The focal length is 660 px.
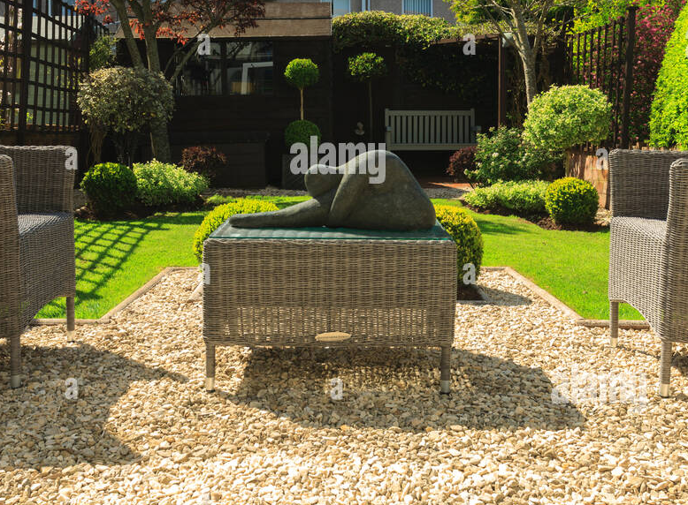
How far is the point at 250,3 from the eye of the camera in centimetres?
1066

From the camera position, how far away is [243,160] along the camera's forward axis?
11.0 metres

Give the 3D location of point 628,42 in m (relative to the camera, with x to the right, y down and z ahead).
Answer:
(3.54, -2.62, 8.07)

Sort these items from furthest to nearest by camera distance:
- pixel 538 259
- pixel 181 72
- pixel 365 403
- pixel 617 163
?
pixel 181 72 > pixel 538 259 > pixel 617 163 > pixel 365 403

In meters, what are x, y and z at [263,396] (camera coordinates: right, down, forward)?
(-0.33, 0.58, 2.74)

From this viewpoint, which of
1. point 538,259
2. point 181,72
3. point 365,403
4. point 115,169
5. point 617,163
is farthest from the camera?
point 181,72

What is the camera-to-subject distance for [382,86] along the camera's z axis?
43.9 feet

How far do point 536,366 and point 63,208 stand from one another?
2600 mm

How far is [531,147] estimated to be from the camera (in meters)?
9.41

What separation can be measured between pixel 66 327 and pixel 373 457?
211cm

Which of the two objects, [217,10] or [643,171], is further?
[217,10]

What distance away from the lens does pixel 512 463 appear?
7.19 ft

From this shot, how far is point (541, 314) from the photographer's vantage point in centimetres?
403

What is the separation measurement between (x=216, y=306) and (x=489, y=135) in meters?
10.5

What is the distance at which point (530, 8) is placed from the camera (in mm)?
10430

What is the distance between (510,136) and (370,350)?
7.13 meters

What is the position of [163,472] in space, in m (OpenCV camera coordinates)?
(-0.57, 0.68, 2.11)

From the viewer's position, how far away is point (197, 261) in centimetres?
508

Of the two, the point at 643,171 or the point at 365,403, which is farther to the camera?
the point at 643,171

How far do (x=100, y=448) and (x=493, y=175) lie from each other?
8.12 meters

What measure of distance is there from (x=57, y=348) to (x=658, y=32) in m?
8.41

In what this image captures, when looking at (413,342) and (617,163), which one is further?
(617,163)

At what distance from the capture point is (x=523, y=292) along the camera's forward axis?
460cm
